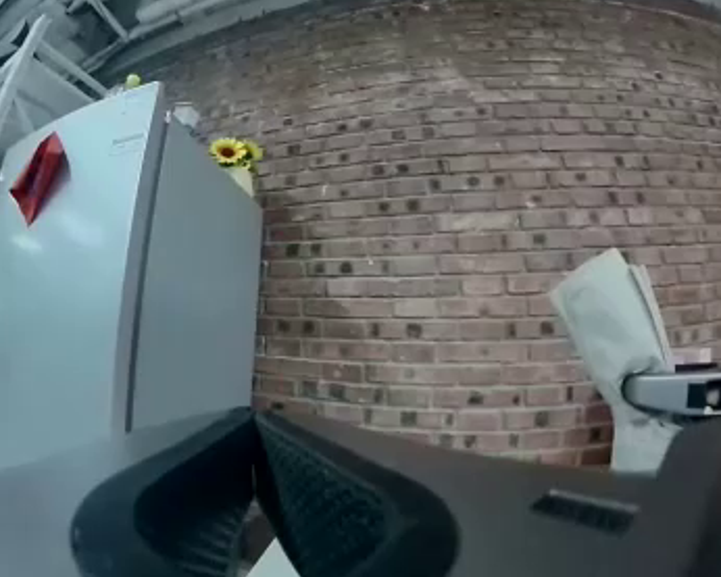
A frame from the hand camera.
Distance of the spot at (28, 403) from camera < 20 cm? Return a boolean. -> False
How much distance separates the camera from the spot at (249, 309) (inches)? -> Approx. 32.1 in
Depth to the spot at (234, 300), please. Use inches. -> Approx. 28.3 in
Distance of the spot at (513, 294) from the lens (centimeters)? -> Approx. 90.4 cm
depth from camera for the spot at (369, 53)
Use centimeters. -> Approx. 103.1 cm
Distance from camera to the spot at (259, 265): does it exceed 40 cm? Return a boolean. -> True
